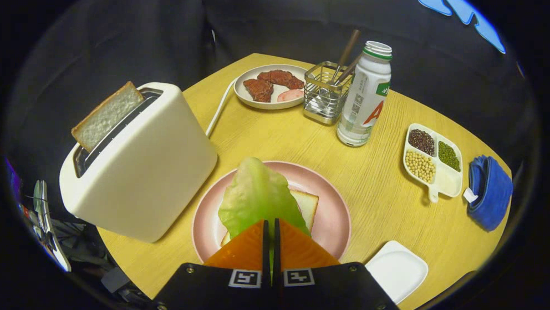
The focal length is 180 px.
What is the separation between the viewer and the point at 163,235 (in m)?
0.22

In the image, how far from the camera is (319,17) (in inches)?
15.22

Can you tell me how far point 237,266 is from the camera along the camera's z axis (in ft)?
0.25

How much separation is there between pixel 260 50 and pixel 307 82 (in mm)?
474

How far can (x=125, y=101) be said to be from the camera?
0.529 feet

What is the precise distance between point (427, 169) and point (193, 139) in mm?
376

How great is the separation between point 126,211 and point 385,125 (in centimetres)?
46.7

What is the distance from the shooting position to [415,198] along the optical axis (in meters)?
0.23

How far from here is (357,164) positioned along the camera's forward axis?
0.28 metres

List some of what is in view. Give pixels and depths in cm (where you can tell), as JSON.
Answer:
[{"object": "bread", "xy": [307, 205], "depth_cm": 22.4}, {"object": "plate", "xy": [332, 221], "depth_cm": 21.7}, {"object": "greens", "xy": [256, 195]}]

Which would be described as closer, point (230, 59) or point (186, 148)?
point (186, 148)

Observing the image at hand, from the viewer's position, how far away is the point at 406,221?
0.21m

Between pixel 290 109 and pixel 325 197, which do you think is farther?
pixel 290 109

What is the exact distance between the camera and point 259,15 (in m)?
0.47

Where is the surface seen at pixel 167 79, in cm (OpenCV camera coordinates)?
(-49.5, -39.4, 65.7)

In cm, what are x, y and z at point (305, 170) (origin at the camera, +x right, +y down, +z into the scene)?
(4.2, 2.4, 25.0)

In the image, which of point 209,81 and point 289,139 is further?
point 209,81

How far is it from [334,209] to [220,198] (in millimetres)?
159
